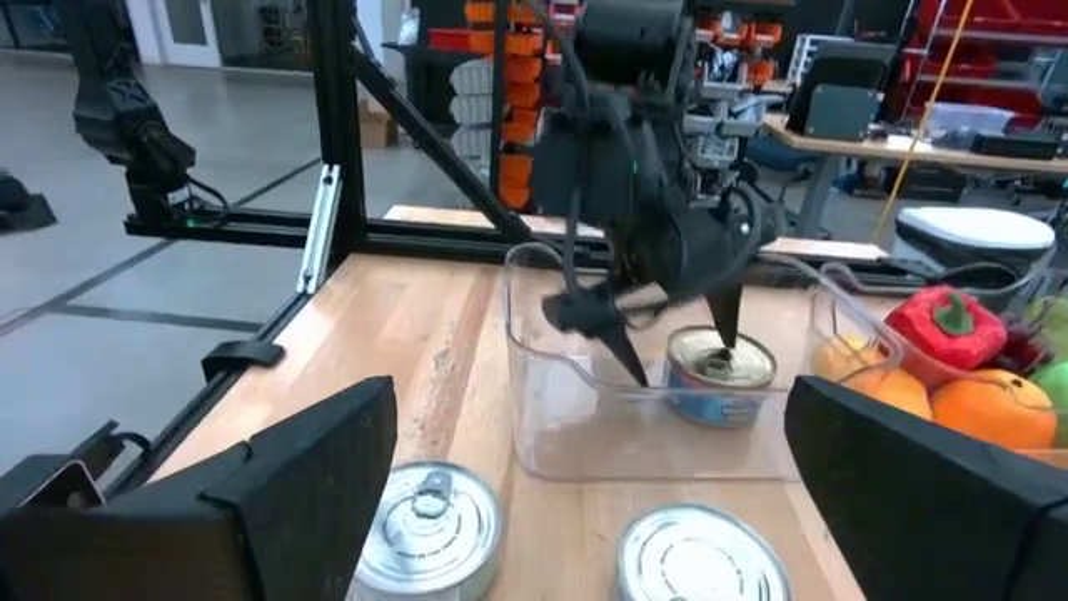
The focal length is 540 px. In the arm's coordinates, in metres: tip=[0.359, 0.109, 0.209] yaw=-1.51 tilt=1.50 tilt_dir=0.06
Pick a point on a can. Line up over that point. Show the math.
Can: at (721, 376)
Spot straight below the gripper: below the image
Error right in the image: about 0.134 m
Error up in the image: about 0.257 m
Image right, in the arm's axes = (cos(yaw), sin(yaw)) = (cos(-1.51), sin(-1.51)) = (0.061, -0.998)
Image up, in the arm's axes = (-sin(yaw), cos(yaw)) = (0.998, 0.061)
Move = error right * image right + error up * image up = 0.134 * (0.061, -0.998) + 0.257 * (0.998, 0.061) = (0.265, -0.118) m
Target = tip + move = (0.359, 0.109) + (0.265, -0.118) = (0.624, -0.009) m
Length of the move = sqrt(0.265^2 + (-0.118)^2) = 0.290 m
Lined up to begin with (within 0.02 m)? 0.290 >= 0.02, so no
